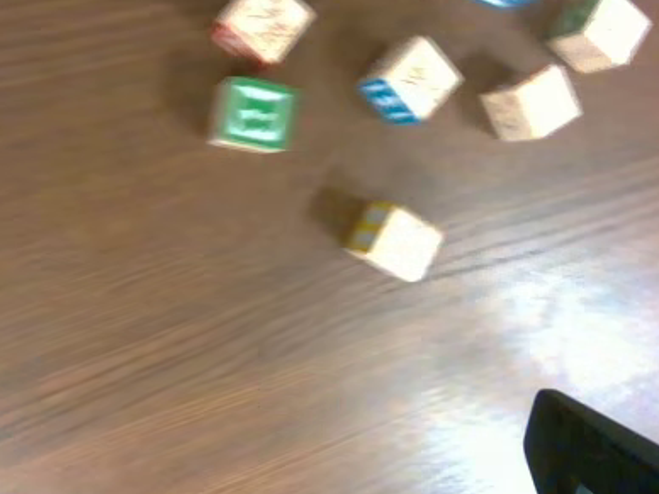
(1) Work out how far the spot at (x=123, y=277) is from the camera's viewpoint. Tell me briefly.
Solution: The spot at (x=123, y=277) is at a depth of 10.5 in.
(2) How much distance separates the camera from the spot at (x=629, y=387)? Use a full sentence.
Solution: The photo places the spot at (x=629, y=387) at a depth of 15.6 in.
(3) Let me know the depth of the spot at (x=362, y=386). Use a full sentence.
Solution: The camera is separated from the spot at (x=362, y=386) by 12.7 in.
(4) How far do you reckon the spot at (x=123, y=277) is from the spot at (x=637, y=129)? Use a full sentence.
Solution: The direct distance between the spot at (x=123, y=277) and the spot at (x=637, y=129) works out to 12.9 in.
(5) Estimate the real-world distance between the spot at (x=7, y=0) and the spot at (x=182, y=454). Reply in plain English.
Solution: Straight-line distance, the spot at (x=7, y=0) to the spot at (x=182, y=454): 9.5 in.
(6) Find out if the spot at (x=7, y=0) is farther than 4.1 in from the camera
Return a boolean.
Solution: true
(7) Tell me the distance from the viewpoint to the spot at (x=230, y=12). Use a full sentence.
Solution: In this image, the depth of the spot at (x=230, y=12) is roughly 9.4 in.
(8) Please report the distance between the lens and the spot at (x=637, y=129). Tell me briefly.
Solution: The spot at (x=637, y=129) is at a depth of 14.6 in.
